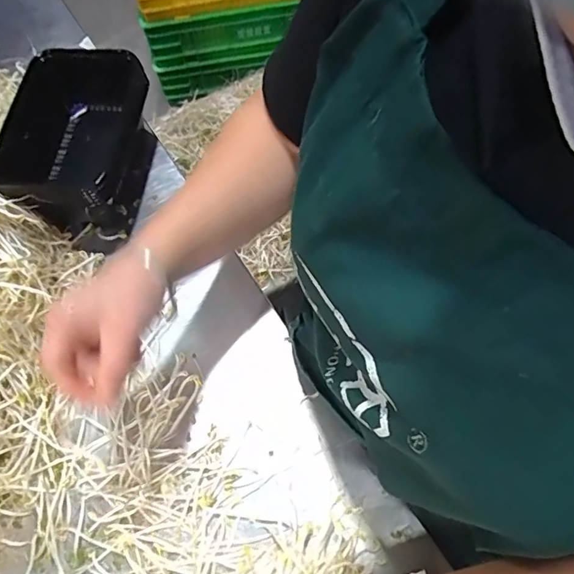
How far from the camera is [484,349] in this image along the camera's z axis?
0.209 meters

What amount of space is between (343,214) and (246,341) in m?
0.247

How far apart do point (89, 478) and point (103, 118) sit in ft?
1.330

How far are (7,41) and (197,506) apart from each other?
676 mm

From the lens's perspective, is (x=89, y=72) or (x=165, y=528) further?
(x=89, y=72)

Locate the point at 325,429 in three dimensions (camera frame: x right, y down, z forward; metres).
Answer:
(0.033, 0.126, 0.423)

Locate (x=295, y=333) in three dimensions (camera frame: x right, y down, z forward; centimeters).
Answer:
(0.7, 4.1, 42.5)

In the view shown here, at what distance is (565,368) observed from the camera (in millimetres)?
191

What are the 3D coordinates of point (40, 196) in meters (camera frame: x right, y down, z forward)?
(-0.243, -0.088, 0.471)

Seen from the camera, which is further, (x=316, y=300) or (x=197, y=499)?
(x=197, y=499)

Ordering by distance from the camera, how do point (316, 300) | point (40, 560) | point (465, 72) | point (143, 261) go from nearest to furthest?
point (465, 72) < point (316, 300) < point (143, 261) < point (40, 560)

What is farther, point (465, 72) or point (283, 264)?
point (283, 264)

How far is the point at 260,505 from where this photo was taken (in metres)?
0.392

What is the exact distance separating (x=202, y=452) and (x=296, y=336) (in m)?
0.130

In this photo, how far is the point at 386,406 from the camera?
265 millimetres

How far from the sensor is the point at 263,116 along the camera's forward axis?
38.4 centimetres

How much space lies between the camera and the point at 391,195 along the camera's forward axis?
0.222 m

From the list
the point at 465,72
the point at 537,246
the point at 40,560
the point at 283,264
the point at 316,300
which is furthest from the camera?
the point at 283,264

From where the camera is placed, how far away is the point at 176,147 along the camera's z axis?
0.863 meters

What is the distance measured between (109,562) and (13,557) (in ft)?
0.274

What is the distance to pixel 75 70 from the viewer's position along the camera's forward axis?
1.785 feet

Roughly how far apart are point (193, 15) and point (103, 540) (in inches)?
51.72

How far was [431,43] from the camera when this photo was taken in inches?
8.58
